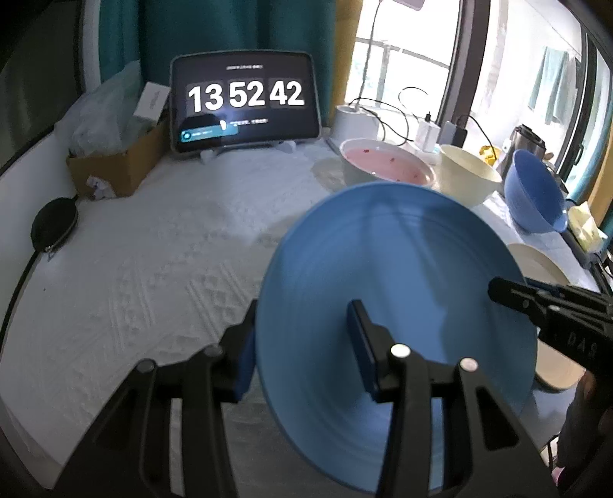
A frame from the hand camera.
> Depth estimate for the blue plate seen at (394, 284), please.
144 mm
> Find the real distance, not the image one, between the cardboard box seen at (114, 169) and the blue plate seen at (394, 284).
324 mm
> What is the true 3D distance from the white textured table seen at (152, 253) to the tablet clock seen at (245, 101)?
268 mm
